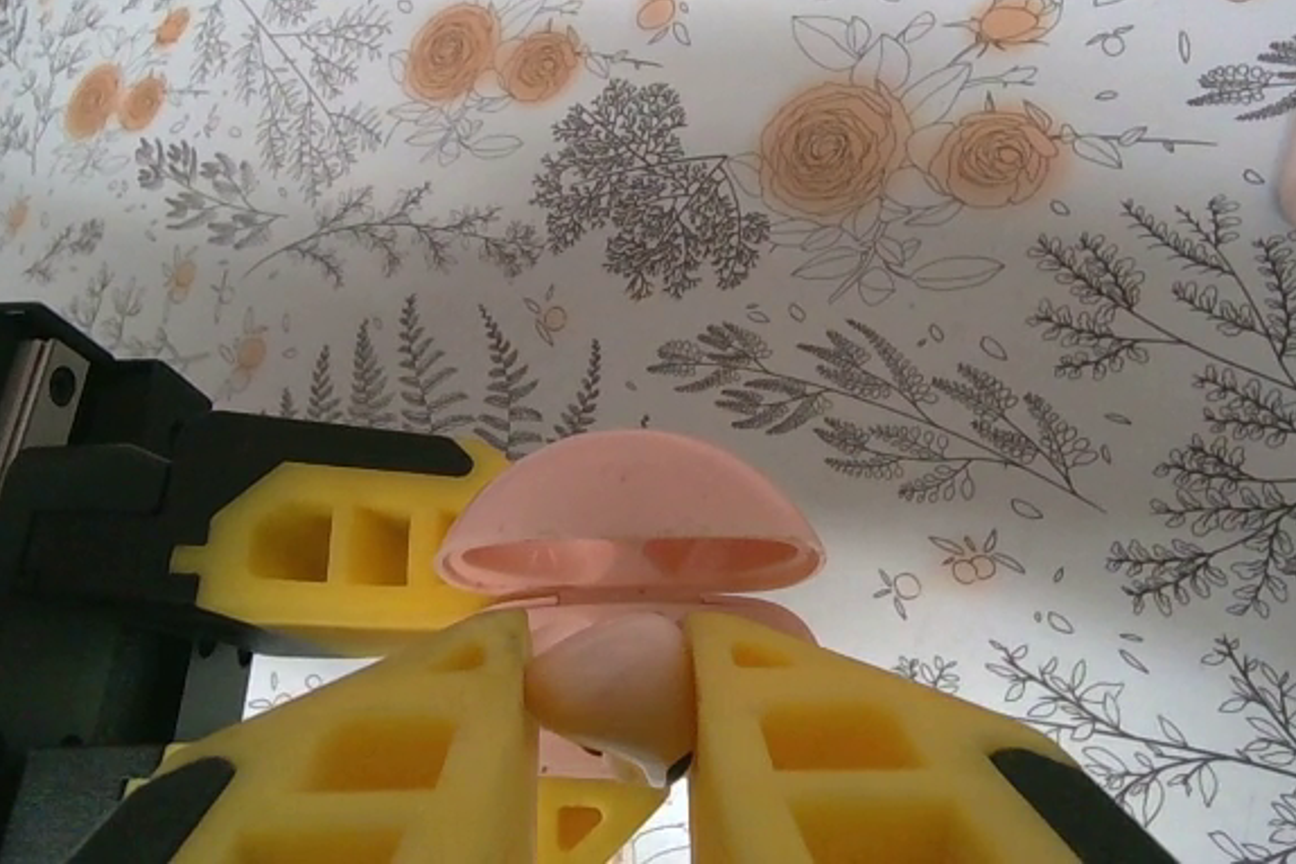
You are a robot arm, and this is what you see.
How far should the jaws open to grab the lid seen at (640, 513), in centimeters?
2.0 cm.

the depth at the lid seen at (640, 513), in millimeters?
102 mm.

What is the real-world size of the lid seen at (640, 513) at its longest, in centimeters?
4.0 cm.

